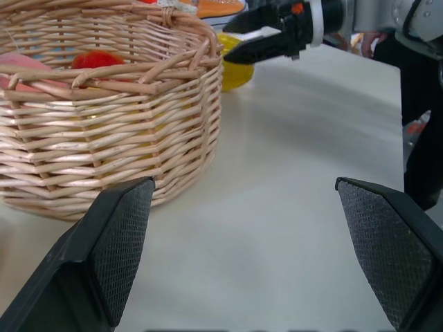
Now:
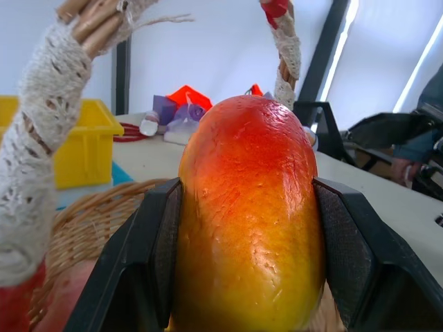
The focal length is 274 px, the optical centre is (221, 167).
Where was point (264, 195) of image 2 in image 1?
out of view
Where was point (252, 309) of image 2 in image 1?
out of view
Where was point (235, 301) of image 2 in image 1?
out of view
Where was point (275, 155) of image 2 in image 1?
out of view
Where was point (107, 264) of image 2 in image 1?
on the gripper
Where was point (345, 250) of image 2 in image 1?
on the gripper
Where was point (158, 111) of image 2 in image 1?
out of view
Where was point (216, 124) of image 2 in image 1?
out of view
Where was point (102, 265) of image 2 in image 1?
on the gripper
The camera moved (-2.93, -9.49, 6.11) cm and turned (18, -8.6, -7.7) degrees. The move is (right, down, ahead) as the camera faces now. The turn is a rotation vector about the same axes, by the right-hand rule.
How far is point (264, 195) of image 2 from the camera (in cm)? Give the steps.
Same point in image 1: out of view, so can't triangulate
Depth by eye ≈ 8.1 cm
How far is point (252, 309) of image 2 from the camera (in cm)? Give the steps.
Same point in image 1: out of view, so can't triangulate
Depth by eye ≈ 6.8 cm
